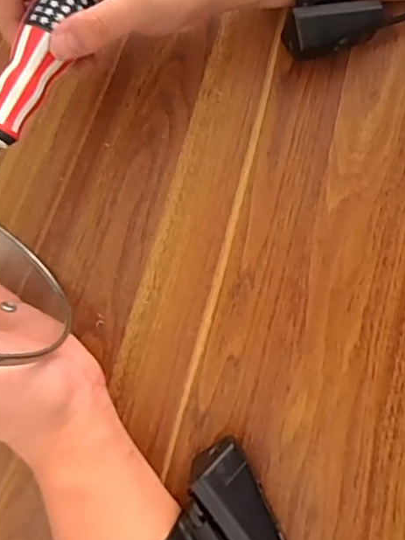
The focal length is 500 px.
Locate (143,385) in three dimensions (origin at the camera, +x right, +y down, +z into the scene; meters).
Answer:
(-0.035, 0.069, 0.340)

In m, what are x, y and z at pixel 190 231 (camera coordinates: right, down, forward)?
(-0.008, -0.027, 0.347)

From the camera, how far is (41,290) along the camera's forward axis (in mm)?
334

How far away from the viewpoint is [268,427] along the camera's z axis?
0.332 metres

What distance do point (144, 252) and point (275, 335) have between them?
0.334ft

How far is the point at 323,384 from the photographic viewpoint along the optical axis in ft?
1.090

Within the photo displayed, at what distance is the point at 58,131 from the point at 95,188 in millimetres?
53

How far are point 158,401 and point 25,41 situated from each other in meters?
0.230

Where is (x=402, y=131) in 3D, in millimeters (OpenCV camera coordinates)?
(145, -99, 342)

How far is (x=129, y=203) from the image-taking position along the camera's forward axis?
35.2 cm

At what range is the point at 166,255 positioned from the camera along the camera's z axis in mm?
347

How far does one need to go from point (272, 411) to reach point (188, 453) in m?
0.056

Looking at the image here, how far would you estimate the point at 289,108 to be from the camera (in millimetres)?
351

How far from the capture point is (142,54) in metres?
0.365

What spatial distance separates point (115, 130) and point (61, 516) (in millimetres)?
231

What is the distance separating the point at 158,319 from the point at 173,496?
9.9cm

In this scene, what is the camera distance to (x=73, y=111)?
1.184ft

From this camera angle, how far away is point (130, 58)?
36.4cm
